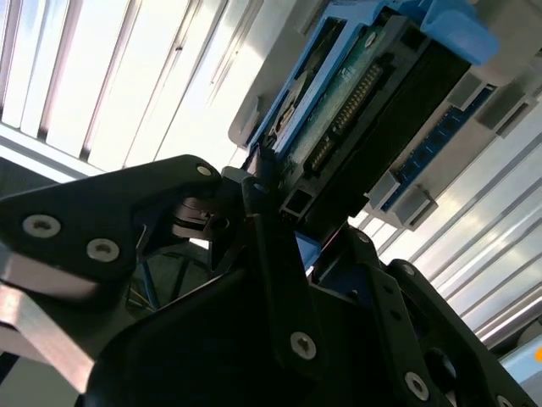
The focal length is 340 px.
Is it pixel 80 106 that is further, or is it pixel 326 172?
pixel 80 106

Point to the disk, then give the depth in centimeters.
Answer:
(356,110), 10.4 centimeters

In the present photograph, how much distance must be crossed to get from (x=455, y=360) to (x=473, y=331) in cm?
43.5

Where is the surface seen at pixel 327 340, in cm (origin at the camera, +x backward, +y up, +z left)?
(-7.9, -3.3, -1.4)

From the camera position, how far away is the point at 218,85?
0.286m

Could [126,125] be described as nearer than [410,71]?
No

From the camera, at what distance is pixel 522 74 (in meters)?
0.271

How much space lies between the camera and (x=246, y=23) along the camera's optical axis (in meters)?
0.261

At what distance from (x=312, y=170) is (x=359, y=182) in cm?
1.6

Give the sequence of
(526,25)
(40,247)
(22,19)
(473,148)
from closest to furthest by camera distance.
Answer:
1. (40,247)
2. (526,25)
3. (22,19)
4. (473,148)

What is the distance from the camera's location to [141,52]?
0.895 feet

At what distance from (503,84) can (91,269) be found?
171 millimetres

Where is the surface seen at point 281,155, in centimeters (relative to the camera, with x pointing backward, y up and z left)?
(-14.8, 2.0, -0.5)

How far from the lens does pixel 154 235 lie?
0.337 ft

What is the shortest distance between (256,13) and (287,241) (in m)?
0.225

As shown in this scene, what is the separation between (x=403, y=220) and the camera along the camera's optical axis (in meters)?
0.325

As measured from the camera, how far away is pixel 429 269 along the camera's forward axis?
391mm

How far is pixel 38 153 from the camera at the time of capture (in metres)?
0.320
